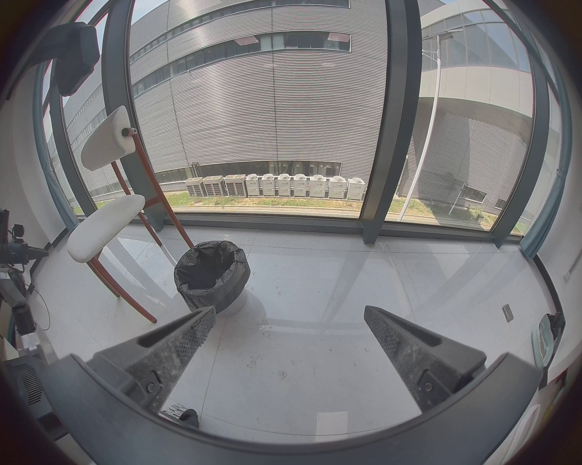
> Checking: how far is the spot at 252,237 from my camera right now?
around 92.1cm
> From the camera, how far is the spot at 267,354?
around 46.2cm
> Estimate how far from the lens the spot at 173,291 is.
around 63.1cm
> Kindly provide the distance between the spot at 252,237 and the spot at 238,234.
around 10.0cm
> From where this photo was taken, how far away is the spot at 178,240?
around 90.5cm
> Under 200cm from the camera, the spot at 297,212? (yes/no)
yes
